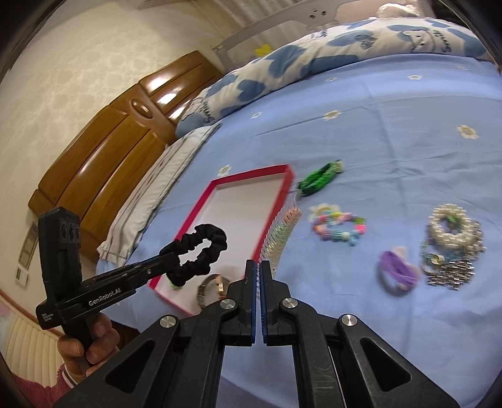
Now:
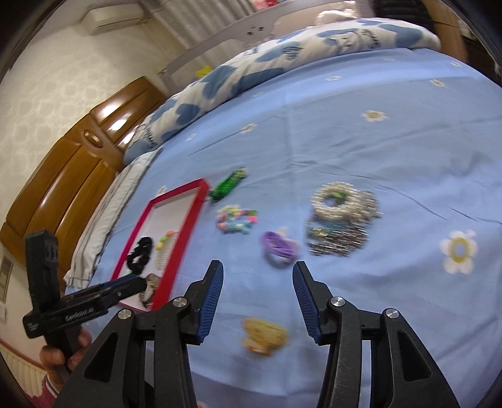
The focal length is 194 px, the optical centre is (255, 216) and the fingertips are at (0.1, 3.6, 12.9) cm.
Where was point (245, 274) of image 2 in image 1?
[353, 296]
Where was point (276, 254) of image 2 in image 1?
[397, 281]
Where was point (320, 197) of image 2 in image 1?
[436, 218]
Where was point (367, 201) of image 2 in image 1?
[477, 233]
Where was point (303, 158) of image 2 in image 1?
[408, 164]
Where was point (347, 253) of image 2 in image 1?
[457, 287]
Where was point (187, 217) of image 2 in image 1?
[272, 210]
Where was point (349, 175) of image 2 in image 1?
[457, 197]
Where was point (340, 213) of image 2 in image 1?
[458, 242]
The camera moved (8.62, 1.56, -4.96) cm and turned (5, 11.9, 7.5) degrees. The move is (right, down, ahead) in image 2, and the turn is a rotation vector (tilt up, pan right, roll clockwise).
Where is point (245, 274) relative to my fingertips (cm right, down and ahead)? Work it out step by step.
Match in image 1: (353, 296)
Lens distortion: too large to triangulate
Estimated depth ≈ 22.7 cm
Right of the camera ≈ -1.2 cm
Down from the camera ≈ 7.0 cm
Offset = (right, down, depth) - fingertips = (-1.2, 7.0, 22.7) - (0.1, 3.6, 12.9) = (-1.3, 3.4, 9.8) cm
Would the fingertips close on that exact spot? no
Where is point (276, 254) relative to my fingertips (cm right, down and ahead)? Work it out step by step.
Match in image 1: (397, 281)
Lens distortion: too large to triangulate
Estimated depth ≈ 20.5 cm
Right of the camera ≈ 2.3 cm
Down from the camera ≈ 4.2 cm
Offset = (right, down, depth) - fingertips = (2.3, 4.2, 20.5) - (0.1, 3.6, 12.9) = (2.2, 0.6, 7.6) cm
Would the fingertips close on that exact spot? no
